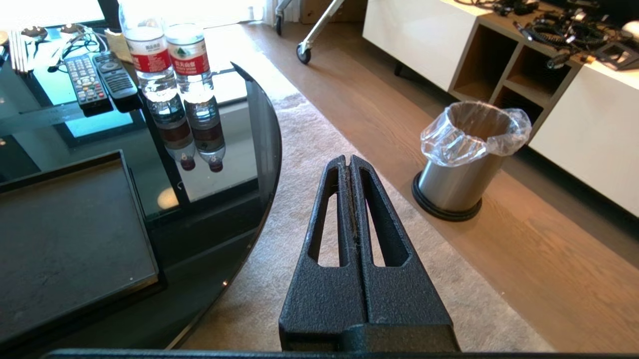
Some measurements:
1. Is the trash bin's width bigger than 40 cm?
No
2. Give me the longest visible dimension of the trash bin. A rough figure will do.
Approximately 36 cm
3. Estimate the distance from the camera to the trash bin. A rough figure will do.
Approximately 91 cm
